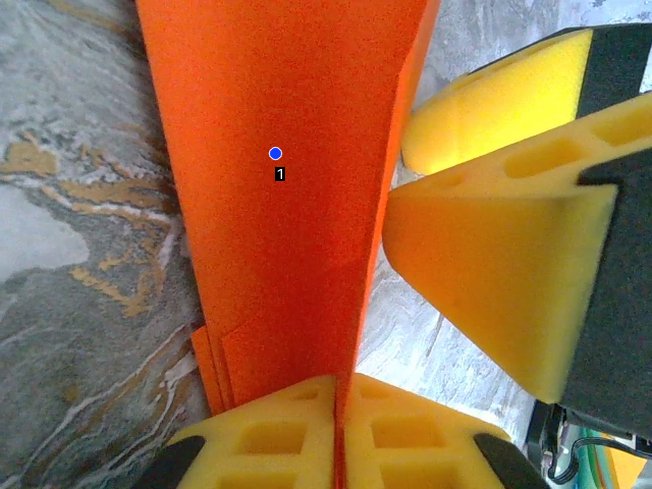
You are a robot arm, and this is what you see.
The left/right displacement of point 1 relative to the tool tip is 0.011 m left.
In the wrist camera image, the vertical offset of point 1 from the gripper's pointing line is 0.055 m up.
